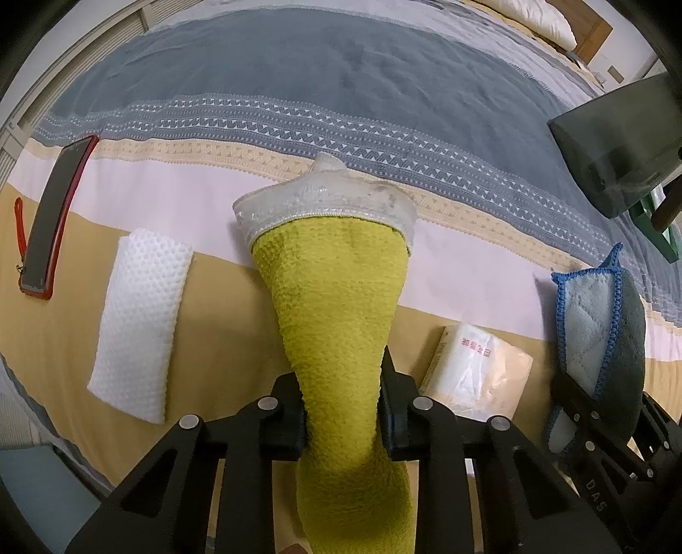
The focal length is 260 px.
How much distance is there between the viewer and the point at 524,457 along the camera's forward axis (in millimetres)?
53

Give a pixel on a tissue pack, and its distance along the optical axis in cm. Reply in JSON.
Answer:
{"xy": [478, 371], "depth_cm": 14.0}

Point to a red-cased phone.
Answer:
(58,209)

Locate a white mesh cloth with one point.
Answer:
(143,315)

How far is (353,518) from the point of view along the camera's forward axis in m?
0.07

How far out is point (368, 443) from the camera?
0.263 feet

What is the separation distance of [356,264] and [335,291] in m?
0.01

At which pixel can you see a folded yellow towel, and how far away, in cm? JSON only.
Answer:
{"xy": [337, 307], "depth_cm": 9.5}

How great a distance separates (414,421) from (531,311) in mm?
171

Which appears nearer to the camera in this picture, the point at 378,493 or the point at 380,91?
the point at 378,493

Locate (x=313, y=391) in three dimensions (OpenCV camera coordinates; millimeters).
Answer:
(-11, 33, 85)

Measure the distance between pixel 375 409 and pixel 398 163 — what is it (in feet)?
0.58

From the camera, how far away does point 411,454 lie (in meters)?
0.07

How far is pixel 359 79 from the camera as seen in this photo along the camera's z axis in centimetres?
19.6

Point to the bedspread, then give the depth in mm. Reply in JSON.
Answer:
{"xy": [341, 85], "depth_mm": 192}

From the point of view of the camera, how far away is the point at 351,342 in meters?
0.09

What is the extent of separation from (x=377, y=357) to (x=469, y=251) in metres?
0.13

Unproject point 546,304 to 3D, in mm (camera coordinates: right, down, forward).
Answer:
(178, 9, 188)

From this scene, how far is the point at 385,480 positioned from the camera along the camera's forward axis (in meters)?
0.08

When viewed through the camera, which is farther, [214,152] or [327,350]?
[214,152]

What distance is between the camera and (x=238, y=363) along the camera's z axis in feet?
0.49

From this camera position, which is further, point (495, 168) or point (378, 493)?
point (495, 168)
